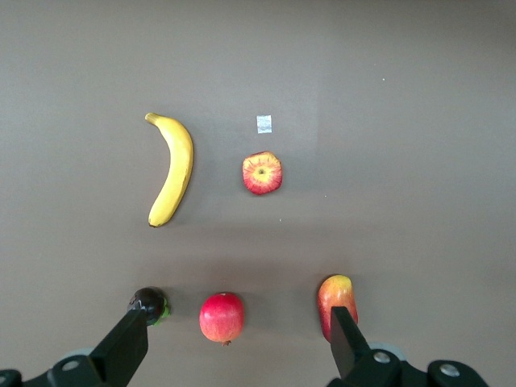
Would the elongated fruit @ x=178, y=139 have to move rightward in the picture to reach its centre?
Answer:
Yes
Counting items across the picture from one side, which side, left or right, should you count from for the apple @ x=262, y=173 to be counted after the elongated fruit @ x=178, y=139?
Answer:
Left
